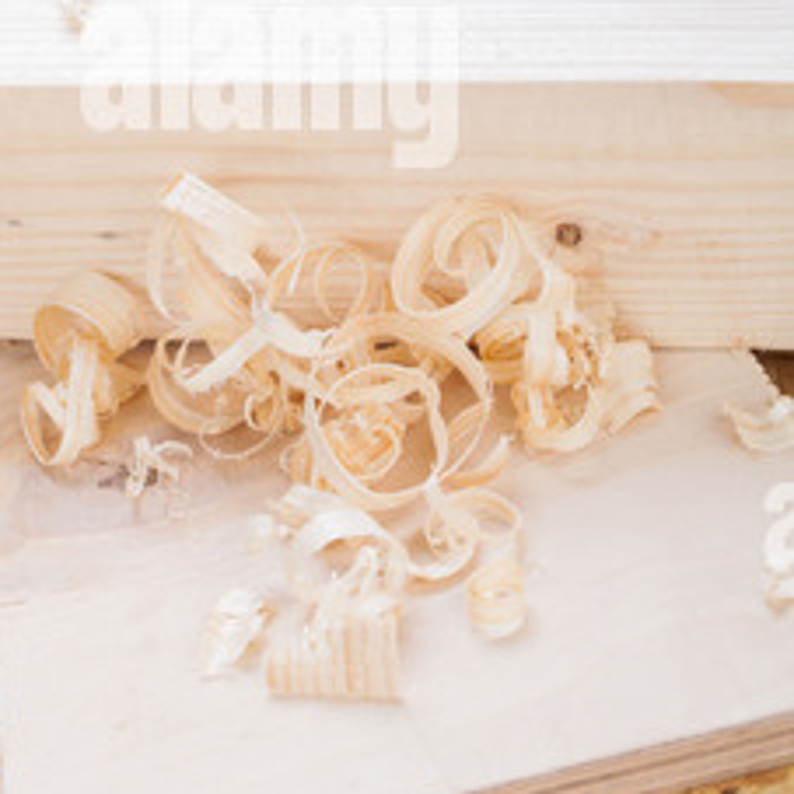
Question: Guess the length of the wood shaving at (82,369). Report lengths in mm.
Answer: 41 mm

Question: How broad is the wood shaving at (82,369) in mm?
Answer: 22 mm

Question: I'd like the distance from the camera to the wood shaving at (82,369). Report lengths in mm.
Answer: 677 mm

